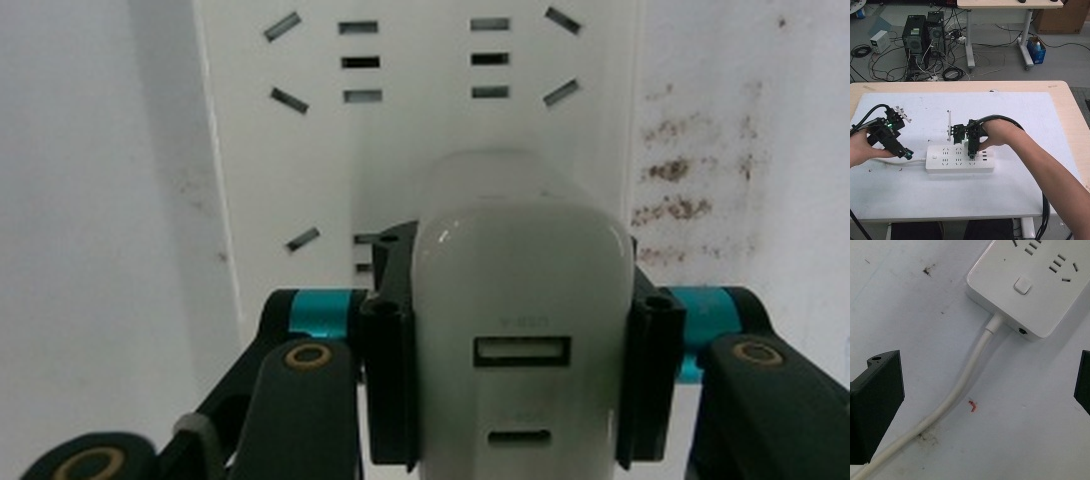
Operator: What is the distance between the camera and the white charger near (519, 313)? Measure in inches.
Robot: 3 inches.
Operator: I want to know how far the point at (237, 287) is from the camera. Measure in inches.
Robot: 5 inches.
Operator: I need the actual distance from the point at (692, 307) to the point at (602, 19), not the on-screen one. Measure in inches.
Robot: 2 inches.
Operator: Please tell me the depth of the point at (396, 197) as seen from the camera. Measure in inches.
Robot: 4 inches.
